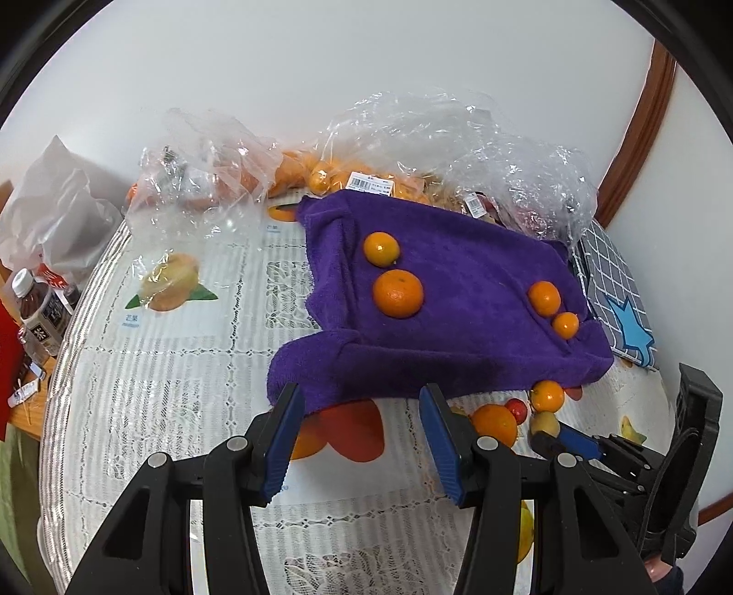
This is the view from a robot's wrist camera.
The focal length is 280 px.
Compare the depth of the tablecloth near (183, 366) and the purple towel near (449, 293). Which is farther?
the purple towel
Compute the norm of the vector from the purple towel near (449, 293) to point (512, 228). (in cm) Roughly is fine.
20cm
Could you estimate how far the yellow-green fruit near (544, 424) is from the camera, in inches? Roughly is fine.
7in
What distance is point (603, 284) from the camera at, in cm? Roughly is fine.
36cm
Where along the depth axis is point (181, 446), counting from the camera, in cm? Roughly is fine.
14cm
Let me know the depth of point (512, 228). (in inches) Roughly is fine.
14in
